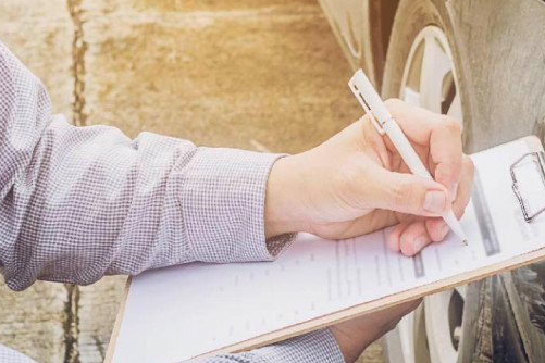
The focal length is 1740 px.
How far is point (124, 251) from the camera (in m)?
1.113
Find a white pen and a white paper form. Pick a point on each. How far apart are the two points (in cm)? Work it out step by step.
White pen: pixel (396, 137), depth: about 106.0 cm
White paper form: pixel (321, 274), depth: about 108.0 cm
Gap in the image plane: about 9.7 cm
Depth gap = 108.0 - 106.0 = 2.0 cm
Distance = sqrt(gap in the image plane^2 + depth gap^2) = sqrt(9.7^2 + 2.0^2) = 9.9 cm
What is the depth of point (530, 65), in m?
1.131
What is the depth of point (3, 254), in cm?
111.5
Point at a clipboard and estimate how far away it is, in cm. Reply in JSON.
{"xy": [518, 175], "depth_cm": 109.4}
